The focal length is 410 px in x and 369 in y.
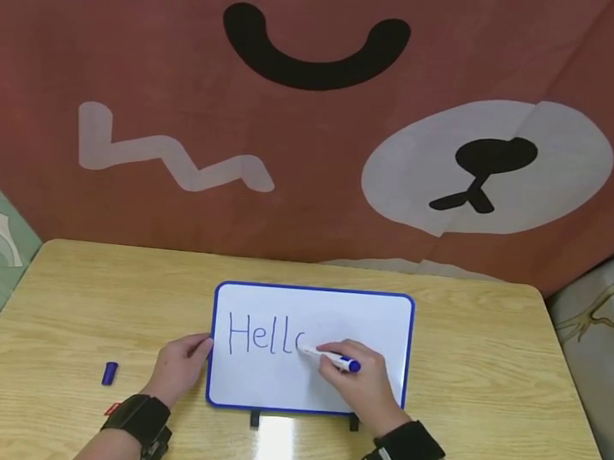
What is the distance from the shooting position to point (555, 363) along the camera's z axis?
721mm

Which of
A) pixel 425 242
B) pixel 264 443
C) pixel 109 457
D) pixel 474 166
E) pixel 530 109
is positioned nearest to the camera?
pixel 109 457

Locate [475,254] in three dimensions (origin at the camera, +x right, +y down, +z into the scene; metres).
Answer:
(0.311, 0.052, 0.756)

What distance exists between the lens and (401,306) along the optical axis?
602mm

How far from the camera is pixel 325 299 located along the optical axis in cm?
60.1

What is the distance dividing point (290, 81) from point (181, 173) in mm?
234

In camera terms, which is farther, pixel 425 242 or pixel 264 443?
pixel 264 443

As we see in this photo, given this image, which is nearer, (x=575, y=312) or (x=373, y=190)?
(x=373, y=190)

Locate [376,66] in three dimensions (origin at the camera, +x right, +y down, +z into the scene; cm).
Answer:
(7.4, -19.4, 44.8)

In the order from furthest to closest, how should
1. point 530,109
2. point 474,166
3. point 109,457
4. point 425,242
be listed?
point 425,242 → point 474,166 → point 530,109 → point 109,457

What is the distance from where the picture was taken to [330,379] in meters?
0.500

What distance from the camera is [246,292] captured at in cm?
59.5

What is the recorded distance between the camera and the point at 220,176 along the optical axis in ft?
1.963

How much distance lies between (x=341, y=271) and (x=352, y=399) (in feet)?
1.194

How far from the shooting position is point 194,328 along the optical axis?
707 mm

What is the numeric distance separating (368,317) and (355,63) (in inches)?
14.91

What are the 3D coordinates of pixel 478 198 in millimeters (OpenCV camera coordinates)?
(259, -52, 625)

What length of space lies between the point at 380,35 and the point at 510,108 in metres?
0.187

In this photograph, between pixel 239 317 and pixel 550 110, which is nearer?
pixel 550 110

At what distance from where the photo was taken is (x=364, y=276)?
82.3 cm

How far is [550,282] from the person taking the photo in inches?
31.66

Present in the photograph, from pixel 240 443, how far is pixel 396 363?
267mm

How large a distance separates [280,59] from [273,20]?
0.142 feet
